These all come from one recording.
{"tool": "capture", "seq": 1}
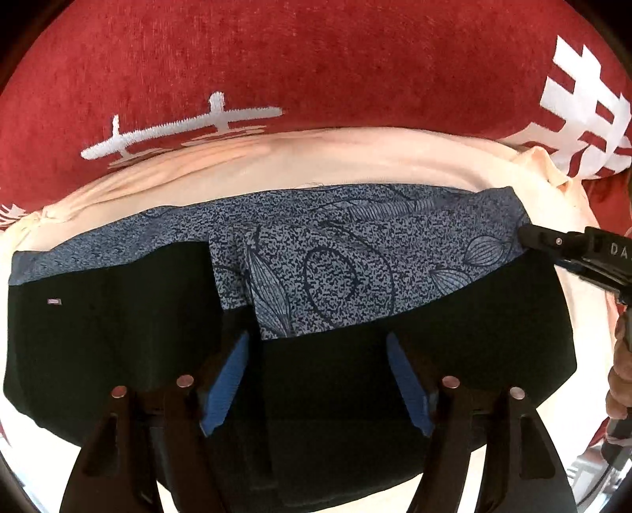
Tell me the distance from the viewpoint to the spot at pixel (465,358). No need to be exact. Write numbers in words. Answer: twelve centimetres
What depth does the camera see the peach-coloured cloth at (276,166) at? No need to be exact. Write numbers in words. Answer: fifteen centimetres
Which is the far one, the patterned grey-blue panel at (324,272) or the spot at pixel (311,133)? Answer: the spot at pixel (311,133)
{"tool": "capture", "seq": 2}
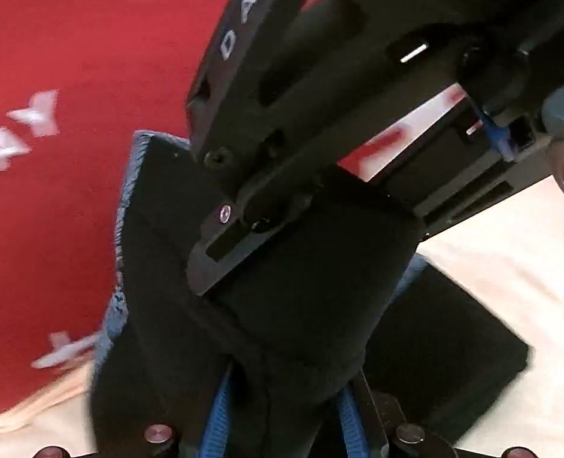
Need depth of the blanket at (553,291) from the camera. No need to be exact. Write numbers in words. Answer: twenty-six centimetres
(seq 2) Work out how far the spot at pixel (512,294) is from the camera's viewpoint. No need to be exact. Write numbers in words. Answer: twenty-seven centimetres
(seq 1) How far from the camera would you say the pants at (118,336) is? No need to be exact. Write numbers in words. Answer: twelve centimetres
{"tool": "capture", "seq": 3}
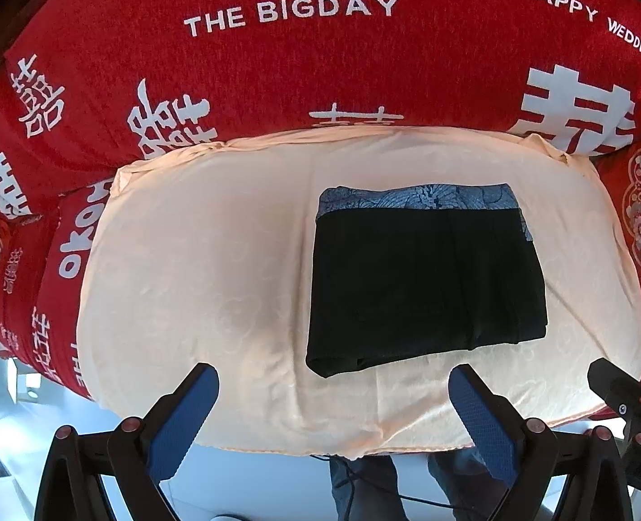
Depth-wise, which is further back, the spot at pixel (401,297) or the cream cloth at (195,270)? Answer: the cream cloth at (195,270)
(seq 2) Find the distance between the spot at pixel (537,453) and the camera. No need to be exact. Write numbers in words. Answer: eighteen centimetres
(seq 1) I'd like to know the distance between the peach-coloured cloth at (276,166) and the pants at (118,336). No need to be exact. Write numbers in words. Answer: sixteen centimetres
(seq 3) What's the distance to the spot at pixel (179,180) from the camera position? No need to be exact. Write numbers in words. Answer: forty-eight centimetres
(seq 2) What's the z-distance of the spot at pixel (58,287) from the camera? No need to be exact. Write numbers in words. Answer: twenty-eight centimetres
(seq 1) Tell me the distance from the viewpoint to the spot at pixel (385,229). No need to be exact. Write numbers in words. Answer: fourteen centimetres
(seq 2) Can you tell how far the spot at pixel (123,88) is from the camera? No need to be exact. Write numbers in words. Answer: twenty-five centimetres
